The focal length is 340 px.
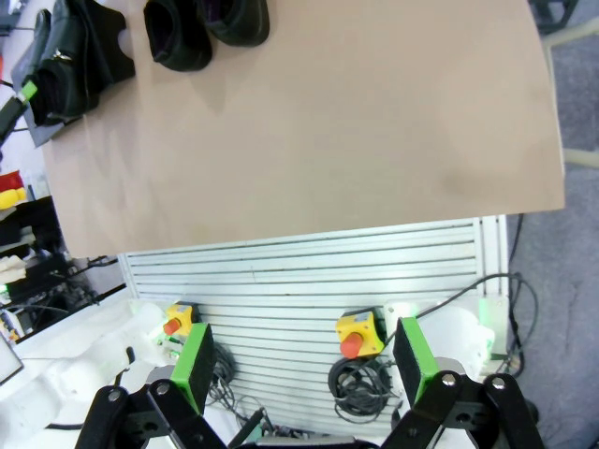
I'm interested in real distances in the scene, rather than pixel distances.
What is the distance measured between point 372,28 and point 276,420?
3.223 feet

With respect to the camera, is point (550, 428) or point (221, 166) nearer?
point (221, 166)

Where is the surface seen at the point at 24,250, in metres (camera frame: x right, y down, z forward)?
(-1.601, 0.110, 1.512)

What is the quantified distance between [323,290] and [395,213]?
0.981ft

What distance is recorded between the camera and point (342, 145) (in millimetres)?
452

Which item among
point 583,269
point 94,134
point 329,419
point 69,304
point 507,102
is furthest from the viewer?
point 69,304

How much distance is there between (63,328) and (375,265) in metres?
1.008

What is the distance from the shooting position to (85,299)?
2775 mm

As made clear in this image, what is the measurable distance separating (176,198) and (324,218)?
29.5 centimetres

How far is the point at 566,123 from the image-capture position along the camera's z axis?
3.085ft

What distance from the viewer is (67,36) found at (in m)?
0.438

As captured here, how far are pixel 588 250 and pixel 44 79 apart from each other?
1.785 metres

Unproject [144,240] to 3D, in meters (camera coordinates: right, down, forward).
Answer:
(-0.337, 0.021, 0.688)

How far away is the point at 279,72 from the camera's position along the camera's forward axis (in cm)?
45.5

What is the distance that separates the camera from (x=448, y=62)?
1.180 feet

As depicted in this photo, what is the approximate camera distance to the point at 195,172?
1.880 feet

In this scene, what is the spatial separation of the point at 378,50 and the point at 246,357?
0.786 m

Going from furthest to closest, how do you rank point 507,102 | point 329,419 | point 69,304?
point 69,304 > point 329,419 > point 507,102

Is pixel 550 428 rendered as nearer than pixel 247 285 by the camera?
No

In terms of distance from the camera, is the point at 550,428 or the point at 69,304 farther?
the point at 69,304

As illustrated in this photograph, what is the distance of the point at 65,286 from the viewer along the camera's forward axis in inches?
116.01

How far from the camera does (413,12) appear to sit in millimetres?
355

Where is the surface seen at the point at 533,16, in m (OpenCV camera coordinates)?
(0.881, -0.808, 0.855)
